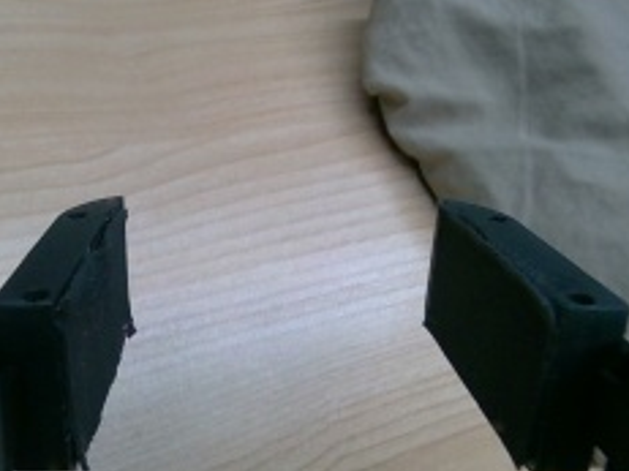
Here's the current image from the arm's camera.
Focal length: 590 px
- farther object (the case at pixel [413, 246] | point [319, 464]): not in this picture
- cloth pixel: [597, 88]
